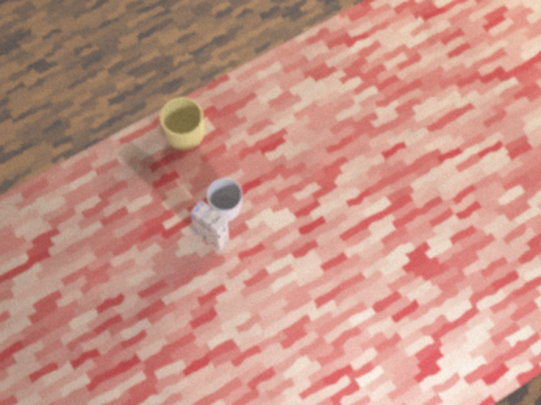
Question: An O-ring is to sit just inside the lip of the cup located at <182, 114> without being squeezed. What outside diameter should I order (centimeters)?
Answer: 5.5

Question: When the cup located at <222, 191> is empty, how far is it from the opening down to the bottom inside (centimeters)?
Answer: 5.2

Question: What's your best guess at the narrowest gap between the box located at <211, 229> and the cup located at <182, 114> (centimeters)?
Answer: 11.4

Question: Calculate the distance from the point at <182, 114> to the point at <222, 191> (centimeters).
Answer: 14.1

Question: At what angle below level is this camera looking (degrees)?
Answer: 69

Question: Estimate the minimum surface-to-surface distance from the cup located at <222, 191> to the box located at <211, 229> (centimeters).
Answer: 0.9

